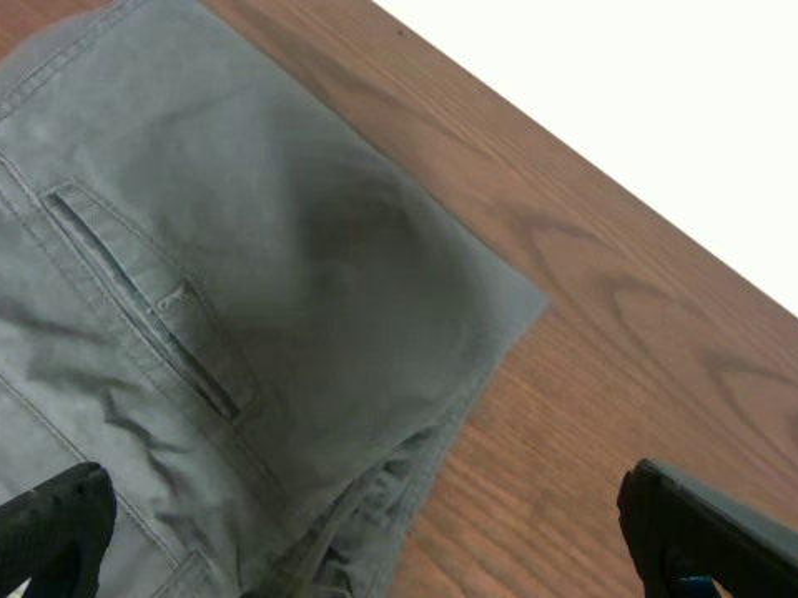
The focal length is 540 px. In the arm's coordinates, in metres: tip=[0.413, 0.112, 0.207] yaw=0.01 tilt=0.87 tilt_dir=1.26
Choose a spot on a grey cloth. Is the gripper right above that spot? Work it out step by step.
Grey cloth: at (160, 291)
Spot straight below the gripper: (237, 493)
Gap right in the picture ≈ -0.044 m
Gap up in the picture ≈ 0.087 m
Picture right, in the arm's axes = (cos(yaw), sin(yaw)) = (cos(0.01), sin(0.01)) = (1.000, 0.010)
Picture up, in the arm's axes = (-sin(yaw), cos(yaw)) = (-0.010, 1.000)
Move = gap right · picture right + gap up · picture up = -0.044 · (1.000, 0.010) + 0.087 · (-0.010, 1.000) = (-0.045, 0.087) m
New position = tip + move = (0.413, 0.112) + (-0.045, 0.087) = (0.368, 0.199) m
Length of the move = √((-0.045)² + 0.087²) = 0.098 m
Lined up (within 0.02 m)? 0.098 ≥ 0.02, so no
